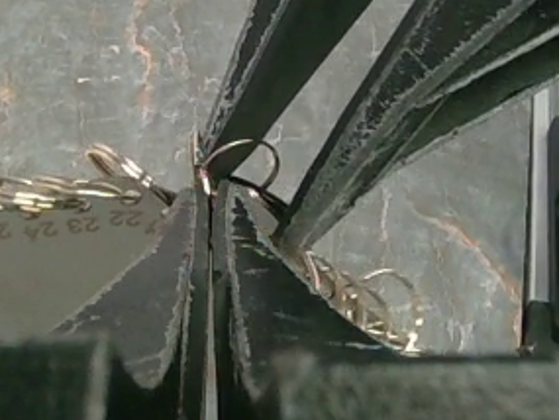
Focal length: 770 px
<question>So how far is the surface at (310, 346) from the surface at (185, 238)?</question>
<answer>It's about 4.1 centimeters.</answer>
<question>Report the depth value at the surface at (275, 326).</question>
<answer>I'd say 8.6 centimeters.</answer>
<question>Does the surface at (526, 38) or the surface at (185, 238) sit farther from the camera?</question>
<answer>The surface at (526, 38) is the farther one.</answer>
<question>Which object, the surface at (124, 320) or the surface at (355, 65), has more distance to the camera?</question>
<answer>The surface at (355, 65) sits farther back.</answer>
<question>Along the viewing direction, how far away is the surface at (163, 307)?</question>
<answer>Around 9.0 centimeters.</answer>
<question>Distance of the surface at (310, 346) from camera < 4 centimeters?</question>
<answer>No.</answer>
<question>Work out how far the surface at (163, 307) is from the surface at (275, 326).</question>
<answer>Around 1.4 centimeters.</answer>
